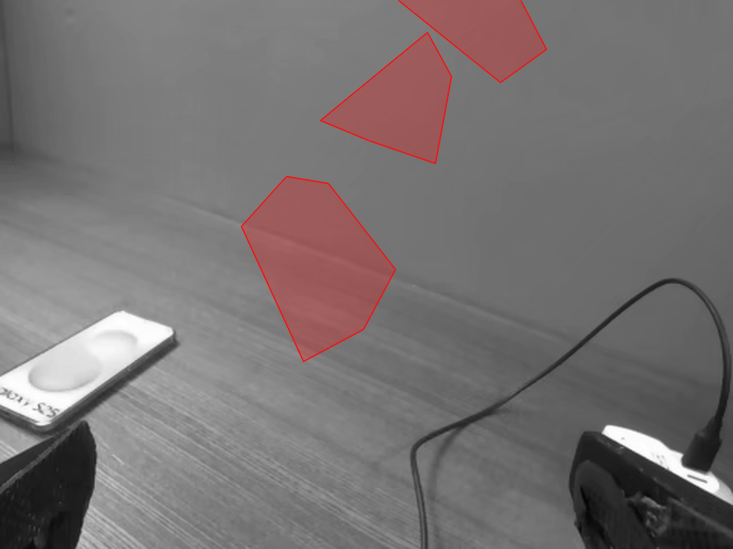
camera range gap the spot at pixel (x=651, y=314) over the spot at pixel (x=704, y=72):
3.3 inches
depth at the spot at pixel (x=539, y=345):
22.5 inches
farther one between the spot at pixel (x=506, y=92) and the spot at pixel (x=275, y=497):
The spot at pixel (x=506, y=92)
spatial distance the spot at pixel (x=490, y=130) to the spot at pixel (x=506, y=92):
1.7 inches
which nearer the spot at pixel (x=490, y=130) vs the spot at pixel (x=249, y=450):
The spot at pixel (x=249, y=450)
